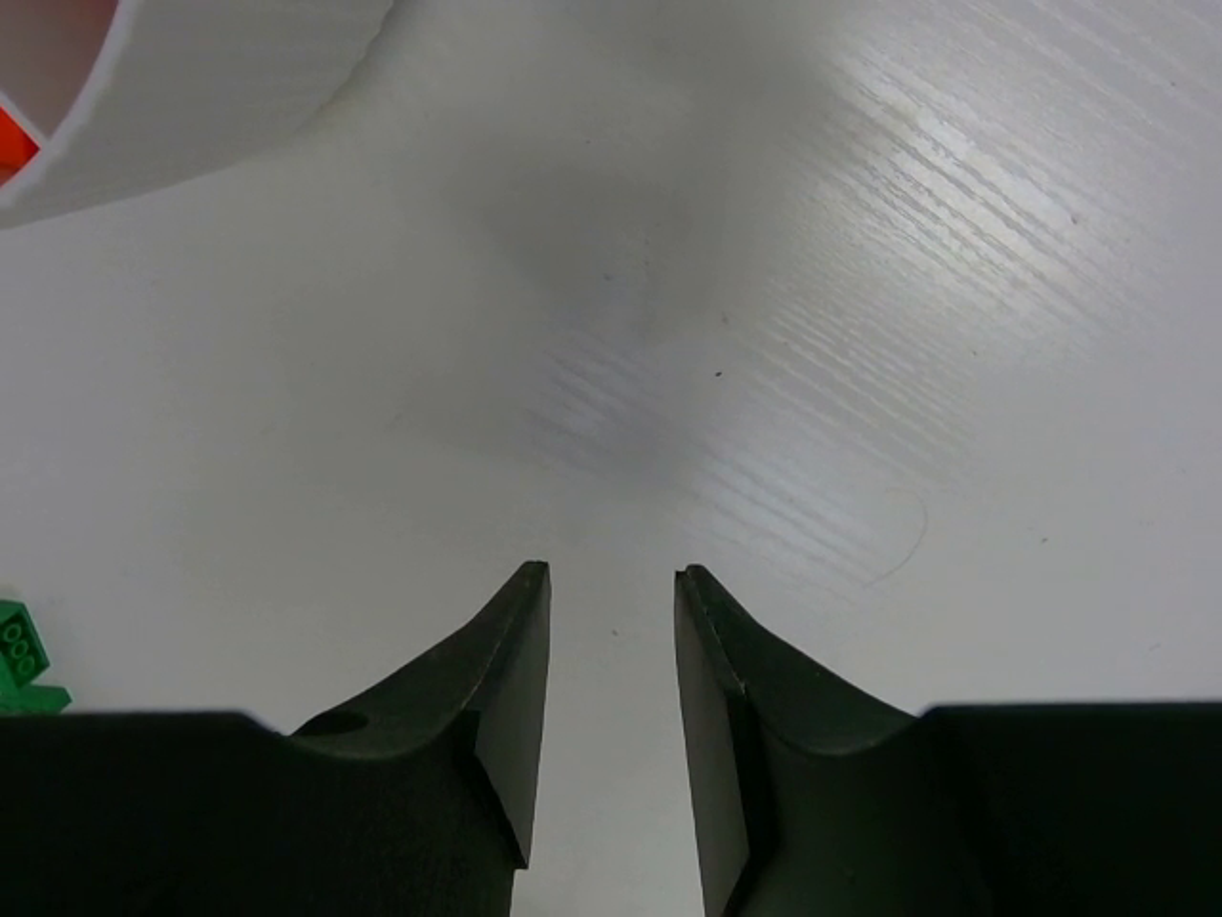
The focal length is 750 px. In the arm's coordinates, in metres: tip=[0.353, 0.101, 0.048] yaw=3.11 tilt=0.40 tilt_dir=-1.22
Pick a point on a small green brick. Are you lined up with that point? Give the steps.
Small green brick: pixel (23, 658)
Going straight down, the gripper lands at: (648, 437)
Offset right in the picture ≈ -0.233 m
Offset up in the picture ≈ -0.104 m
Picture right, in the arm's axes = (cos(yaw), sin(yaw)) = (cos(3.11), sin(3.11)) = (-1.000, 0.032)
Picture up, in the arm's axes = (-sin(yaw), cos(yaw)) = (-0.032, -1.000)
Move = offset right · picture right + offset up · picture up = -0.233 · (-1.000, 0.032) + (-0.104) · (-0.032, -1.000) = (0.236, 0.097) m
Target = tip + move = (0.353, 0.101) + (0.236, 0.097) = (0.589, 0.198) m
Length of the move = √(0.236² + 0.097²) = 0.255 m
Lined up (within 0.02 m)? 0.255 ≥ 0.02, so no
